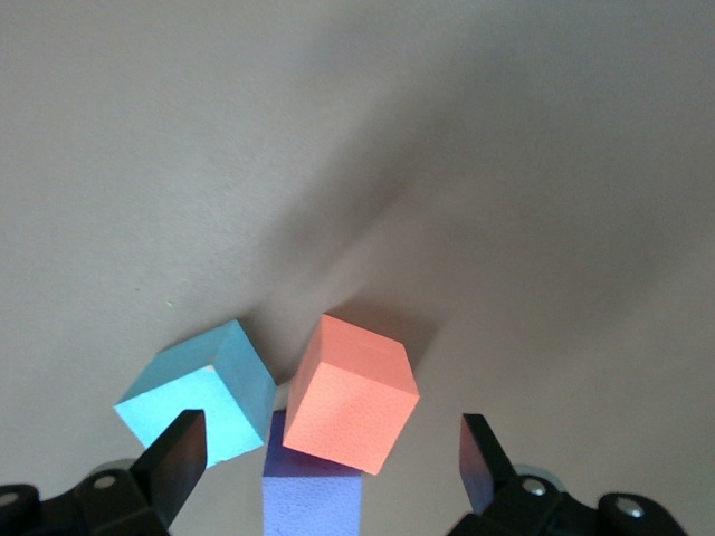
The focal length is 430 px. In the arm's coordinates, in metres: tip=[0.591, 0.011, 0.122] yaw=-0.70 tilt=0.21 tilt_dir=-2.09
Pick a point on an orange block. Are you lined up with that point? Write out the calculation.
Orange block: pixel (349, 392)
Where the gripper would land: (337, 311)
Gap right in the image ≈ 0.006 m
Gap up in the image ≈ -0.023 m
Image right, in the arm's axes = (cos(yaw), sin(yaw)) = (cos(-0.70), sin(-0.70)) = (0.765, -0.644)
Image up, in the arm's axes = (-sin(yaw), cos(yaw)) = (0.644, 0.765)
Move = gap right · image right + gap up · image up = 0.006 · (0.765, -0.644) + (-0.023) · (0.644, 0.765) = (-0.010, -0.021) m
Goal = tip + move = (0.591, 0.011) + (-0.010, -0.021) = (0.581, -0.010) m
Length of the move = √((-0.010)² + (-0.021)²) = 0.023 m
Lined up (within 0.02 m)? 0.023 ≥ 0.02, so no
